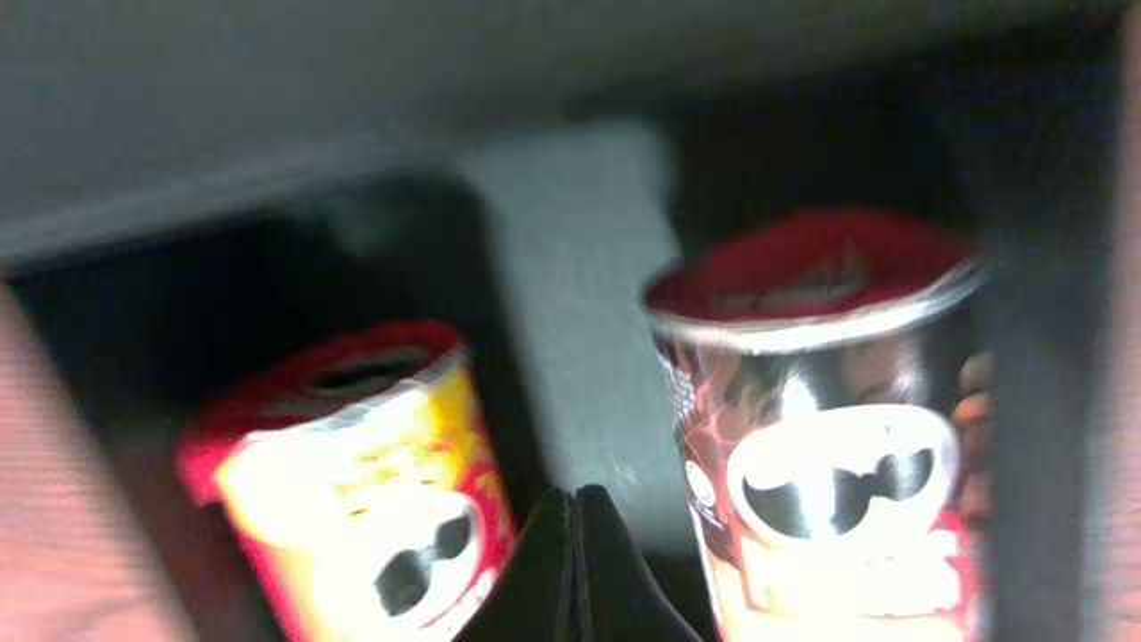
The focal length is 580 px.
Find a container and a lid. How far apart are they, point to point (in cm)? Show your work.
Container: at (826, 364), depth ~ 10.6 cm
Lid: at (845, 273), depth ~ 12.0 cm
Offset across the image ~ 2.1 cm
Depth offset = 12.0 - 10.6 = 1.4 cm
Total distance = sqrt(offset across the image**2 + depth offset**2) = sqrt(2.1**2 + 1.4**2) = 2.5 cm
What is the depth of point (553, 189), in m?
0.16
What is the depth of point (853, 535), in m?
0.12
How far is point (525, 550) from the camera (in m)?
0.07
